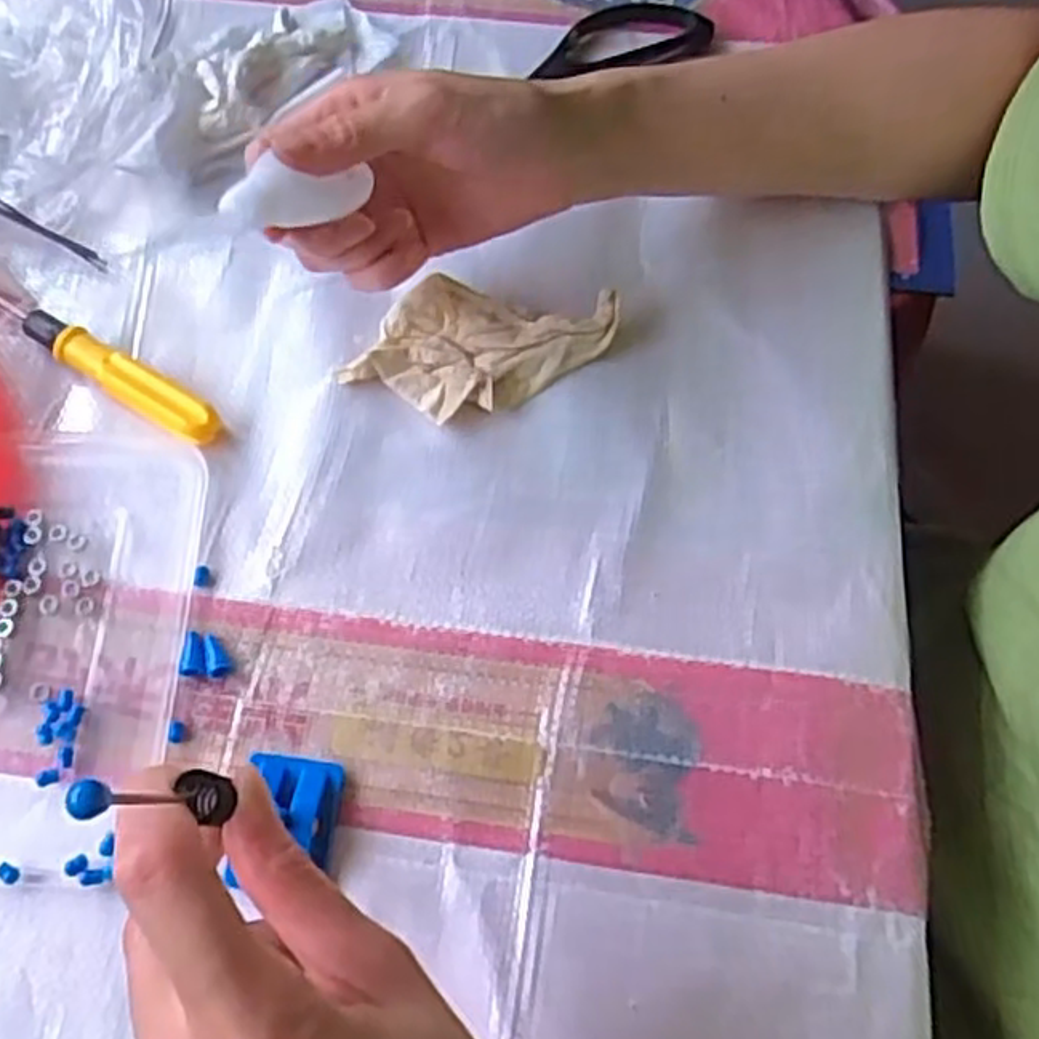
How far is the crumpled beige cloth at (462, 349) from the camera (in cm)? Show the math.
Edge pixels: (338, 380), (619, 300)
Physical size ≈ 12.3 cm
Apparent size = √((619 − 338)² + (380 − 300)²) = 292 px
Focal length ≈ 1010 px
Depth = focal length × physical size ÷ apparent size = 1010 × 12.3 ÷ 292 = 42.5 cm
